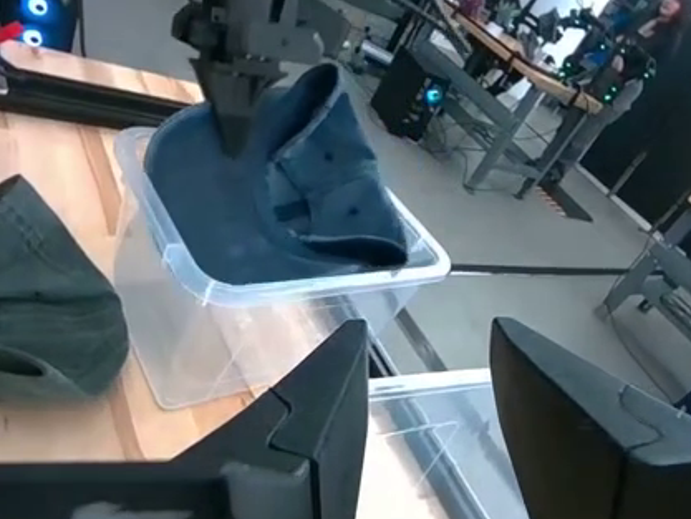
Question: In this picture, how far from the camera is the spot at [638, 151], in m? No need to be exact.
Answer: 4.8

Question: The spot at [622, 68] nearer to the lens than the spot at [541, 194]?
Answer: yes

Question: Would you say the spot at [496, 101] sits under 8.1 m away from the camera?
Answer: yes

